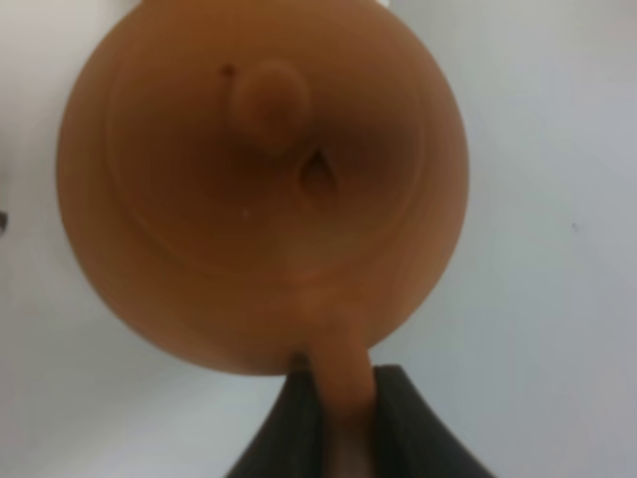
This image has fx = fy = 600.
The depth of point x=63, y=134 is 0.176 metres.
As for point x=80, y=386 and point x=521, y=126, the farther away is point x=521, y=126.
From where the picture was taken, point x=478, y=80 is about 0.315 metres away.
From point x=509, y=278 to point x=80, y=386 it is 0.215 metres.
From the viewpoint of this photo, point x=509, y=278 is 0.321 metres away.
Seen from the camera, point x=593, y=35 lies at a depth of 0.291 metres.
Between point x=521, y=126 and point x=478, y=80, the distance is 0.033 metres.
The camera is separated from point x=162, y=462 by 0.267 metres.
